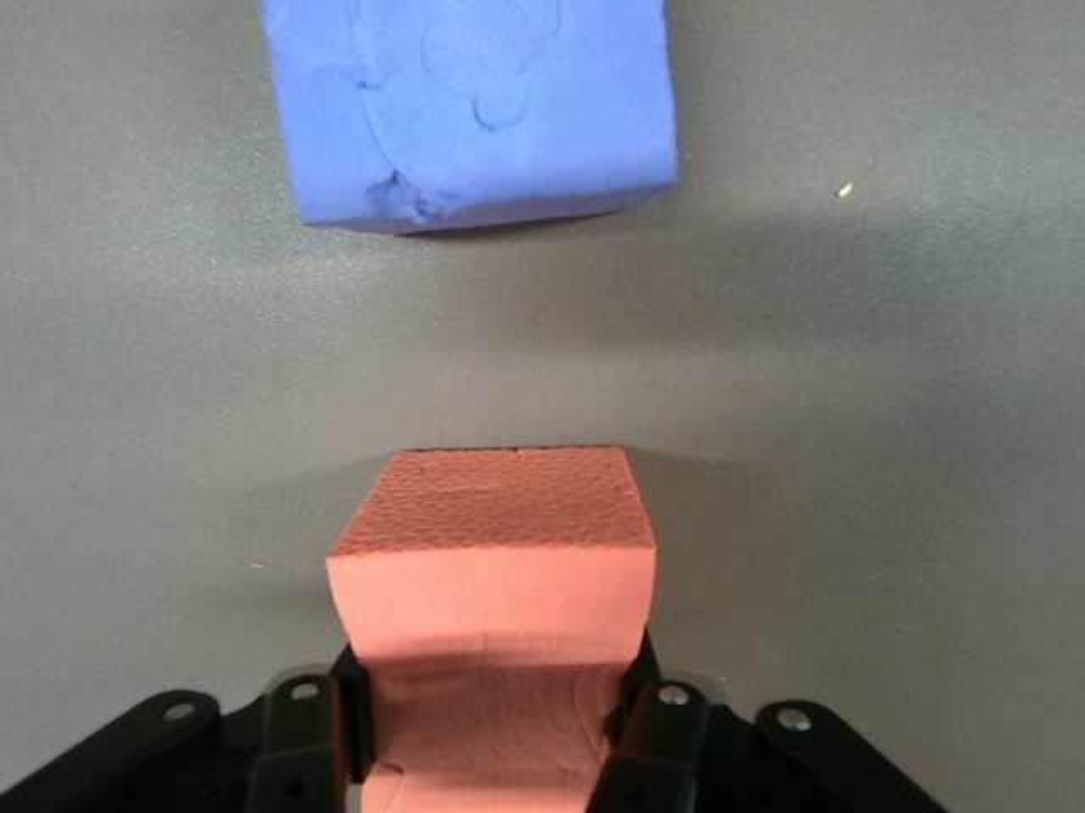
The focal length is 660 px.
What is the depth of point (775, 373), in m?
0.169
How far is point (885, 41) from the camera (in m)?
0.150
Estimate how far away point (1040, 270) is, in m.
0.162
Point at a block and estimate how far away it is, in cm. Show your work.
Location: (434, 114)
Opposite edges: (280, 116), (673, 116)
Apparent size = 673 − 280 = 393 px
Actual size ≈ 6.0 cm
Distance from the camera = focal length × actual size ÷ apparent size = 660 × 6.0 ÷ 393 = 10.1 cm
